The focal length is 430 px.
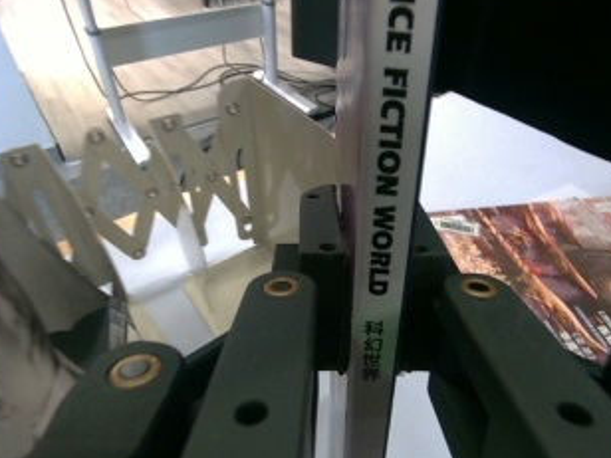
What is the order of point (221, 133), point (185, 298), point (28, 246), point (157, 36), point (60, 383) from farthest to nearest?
point (157, 36)
point (185, 298)
point (221, 133)
point (28, 246)
point (60, 383)

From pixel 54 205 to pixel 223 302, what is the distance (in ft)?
0.486

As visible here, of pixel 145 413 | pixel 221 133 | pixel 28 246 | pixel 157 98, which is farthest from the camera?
pixel 157 98

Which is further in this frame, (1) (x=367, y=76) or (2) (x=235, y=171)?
(2) (x=235, y=171)

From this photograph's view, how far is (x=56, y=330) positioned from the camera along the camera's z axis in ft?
0.885

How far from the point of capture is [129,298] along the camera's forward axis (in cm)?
37.6

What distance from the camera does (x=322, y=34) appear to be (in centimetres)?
198.5

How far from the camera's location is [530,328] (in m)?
0.064

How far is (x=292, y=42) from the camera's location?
2199 mm

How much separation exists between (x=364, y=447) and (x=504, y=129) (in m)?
0.606

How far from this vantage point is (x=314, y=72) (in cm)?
234.5

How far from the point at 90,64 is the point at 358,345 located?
8.756 feet

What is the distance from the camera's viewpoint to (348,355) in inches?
3.14

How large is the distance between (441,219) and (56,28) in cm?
310.6

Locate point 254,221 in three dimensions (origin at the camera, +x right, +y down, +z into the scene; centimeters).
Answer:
(-4.6, -0.7, 40.2)

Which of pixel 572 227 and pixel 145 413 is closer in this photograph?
pixel 145 413

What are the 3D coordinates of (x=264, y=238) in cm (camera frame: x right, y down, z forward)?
(-3.9, 0.9, 41.7)

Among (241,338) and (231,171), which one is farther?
(231,171)

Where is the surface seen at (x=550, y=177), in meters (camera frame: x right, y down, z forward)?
(0.300, -0.063, 0.510)

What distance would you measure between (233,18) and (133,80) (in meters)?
0.678

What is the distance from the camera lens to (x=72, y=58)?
94.95 inches

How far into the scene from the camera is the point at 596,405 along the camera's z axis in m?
0.049

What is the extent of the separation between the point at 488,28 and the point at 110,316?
1.536 meters
